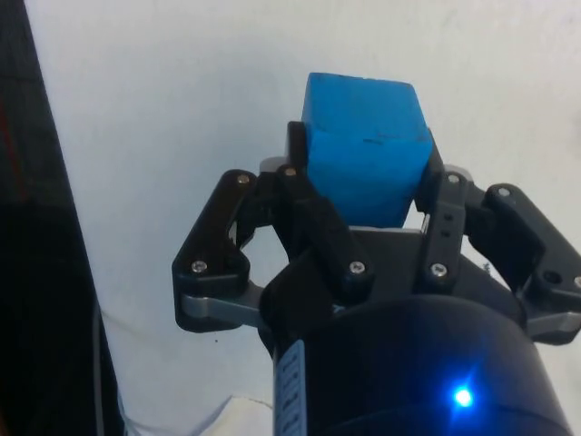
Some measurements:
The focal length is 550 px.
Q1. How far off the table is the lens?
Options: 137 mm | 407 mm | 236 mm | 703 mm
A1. 407 mm

